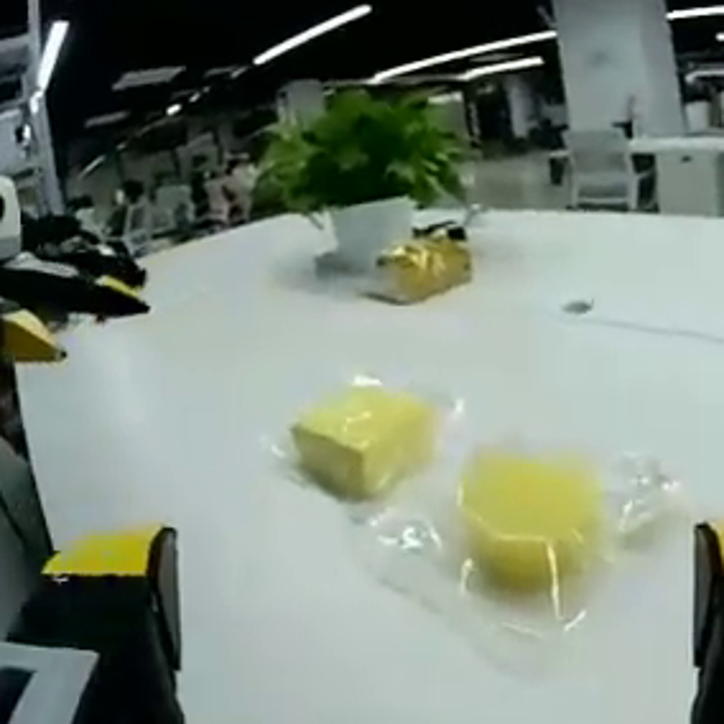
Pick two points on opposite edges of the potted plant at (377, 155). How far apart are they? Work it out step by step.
Physical span ~ 28.1 cm
Opposite edges: (307, 213), (430, 114)
Apparent span = sqrt((430 - 307)**2 + (213 - 114)**2) = 158 px
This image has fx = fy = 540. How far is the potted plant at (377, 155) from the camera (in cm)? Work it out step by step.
Distance = focal length * physical span / apparent span = 540 * 28.1 / 158 = 96.0 cm
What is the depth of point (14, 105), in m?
1.85
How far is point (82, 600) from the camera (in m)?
0.07
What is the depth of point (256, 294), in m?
0.95
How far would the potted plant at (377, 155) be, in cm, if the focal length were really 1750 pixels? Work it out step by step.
Distance = focal length * physical span / apparent span = 1750 * 28.1 / 158 = 311.2 cm
